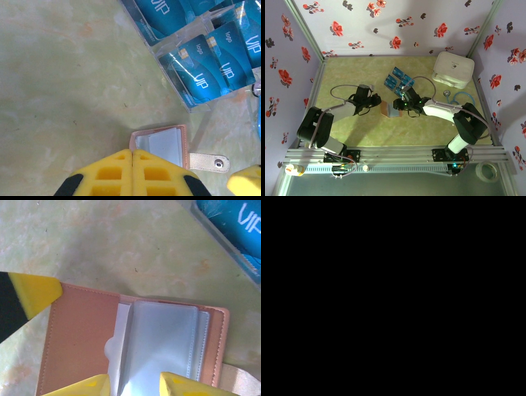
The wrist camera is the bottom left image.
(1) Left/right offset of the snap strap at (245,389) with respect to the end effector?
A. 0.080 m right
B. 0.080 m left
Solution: A.
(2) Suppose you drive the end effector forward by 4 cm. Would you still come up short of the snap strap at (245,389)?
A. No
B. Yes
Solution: A.
